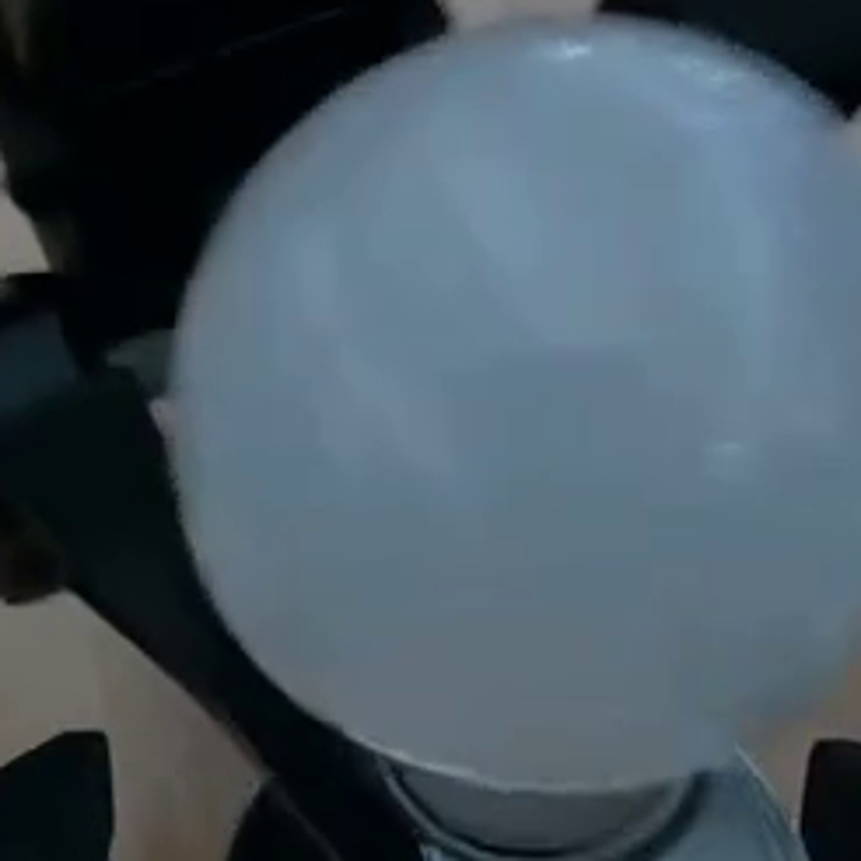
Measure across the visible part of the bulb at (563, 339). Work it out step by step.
Physical size: about 5.5 cm
Opposite edges: (563, 22), (563, 789)
Size in the image = 789 - 22 = 767 px
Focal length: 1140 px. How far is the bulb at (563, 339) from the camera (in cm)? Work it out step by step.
Depth = focal length * physical size / size in the image = 1140 * 5.5 / 767 = 8.2 cm
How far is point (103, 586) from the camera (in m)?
0.145
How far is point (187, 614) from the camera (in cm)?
14.6
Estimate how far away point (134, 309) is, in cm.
16.1
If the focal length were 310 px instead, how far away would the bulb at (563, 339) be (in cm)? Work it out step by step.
Depth = focal length * physical size / size in the image = 310 * 5.5 / 767 = 2.2 cm
